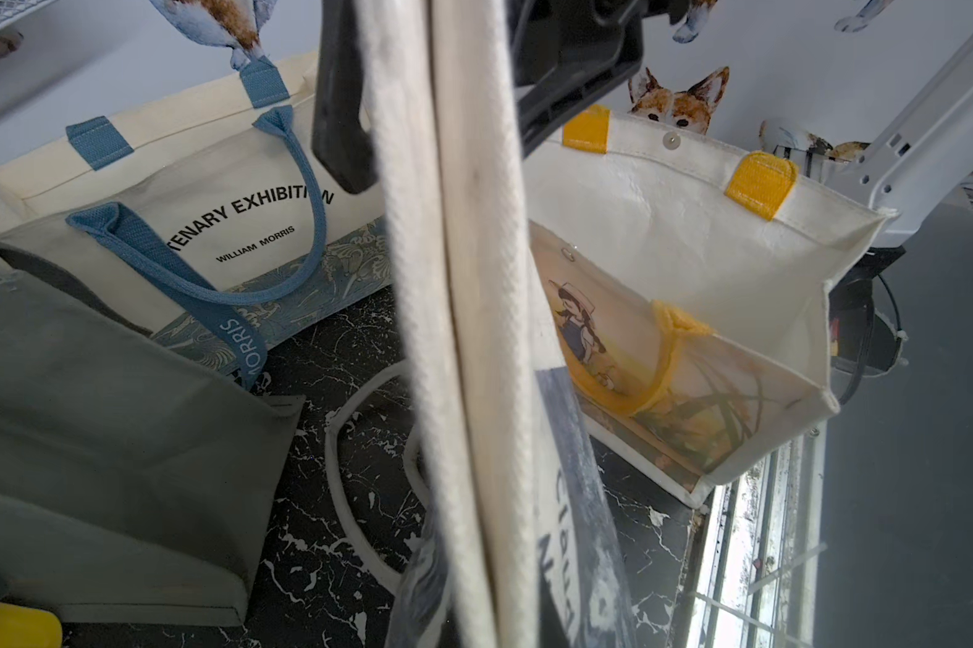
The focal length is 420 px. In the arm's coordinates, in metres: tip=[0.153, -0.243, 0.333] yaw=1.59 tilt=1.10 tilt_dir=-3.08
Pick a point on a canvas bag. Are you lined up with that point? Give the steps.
Canvas bag: pixel (211, 178)
Spot straight below the gripper: (506, 557)
Offset right in the image ≈ -0.274 m
Offset up in the image ≈ 0.302 m
Image right, in the arm's axes = (cos(yaw), sin(yaw)) = (cos(1.59), sin(1.59)) = (-0.019, 1.000)
Image up, in the arm's axes = (-sin(yaw), cos(yaw)) = (-1.000, -0.019)
Move = offset right × image right + offset up × image up = -0.274 × (-0.019, 1.000) + 0.302 × (-1.000, -0.019) = (-0.297, -0.280) m
New position = tip + move = (0.153, -0.243) + (-0.297, -0.280) = (-0.144, -0.523) m
Distance to move = √((-0.297)² + (-0.280)²) = 0.408 m
Lined up (within 0.02 m)? 0.408 ≥ 0.02, so no
